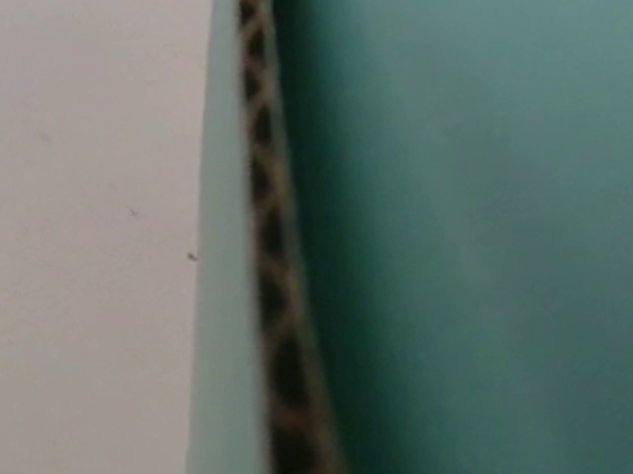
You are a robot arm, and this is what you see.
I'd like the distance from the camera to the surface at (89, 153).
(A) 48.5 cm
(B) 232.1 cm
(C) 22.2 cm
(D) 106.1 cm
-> C
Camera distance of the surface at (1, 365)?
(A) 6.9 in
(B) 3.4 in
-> A
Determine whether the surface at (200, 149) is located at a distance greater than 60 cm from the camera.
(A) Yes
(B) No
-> B
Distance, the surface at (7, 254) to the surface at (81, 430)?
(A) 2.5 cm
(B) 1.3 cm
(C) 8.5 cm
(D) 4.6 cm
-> D
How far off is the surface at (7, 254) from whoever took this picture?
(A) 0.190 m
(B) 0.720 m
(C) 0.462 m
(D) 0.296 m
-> A
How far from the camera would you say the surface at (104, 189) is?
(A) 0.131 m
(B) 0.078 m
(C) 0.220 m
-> C
